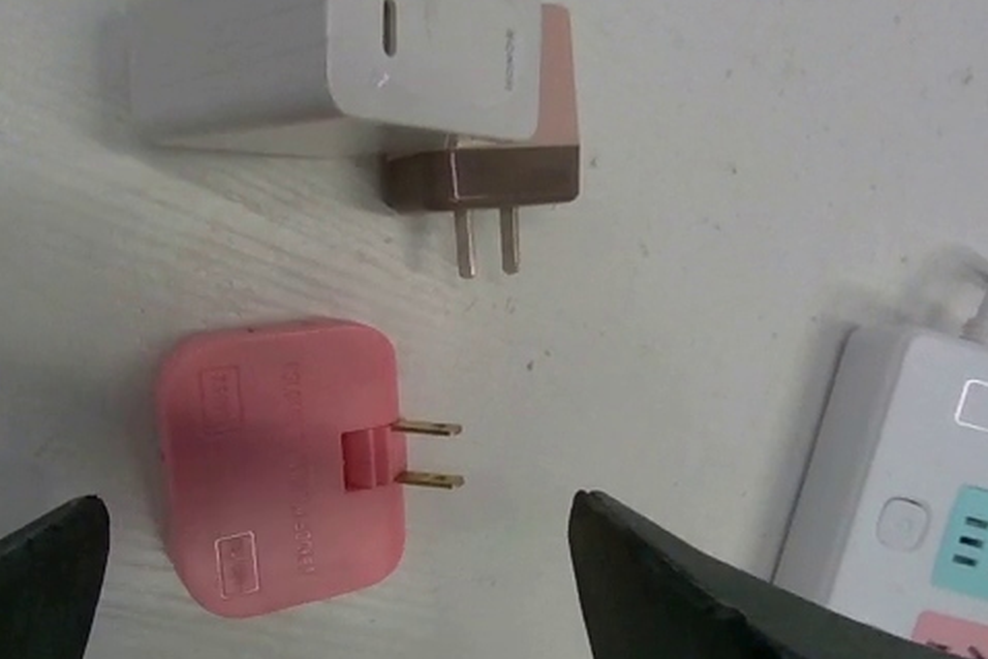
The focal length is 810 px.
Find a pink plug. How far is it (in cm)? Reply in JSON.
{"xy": [278, 418], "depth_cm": 17.5}
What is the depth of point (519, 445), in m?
0.224
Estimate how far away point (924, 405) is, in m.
0.246
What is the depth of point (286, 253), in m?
0.188
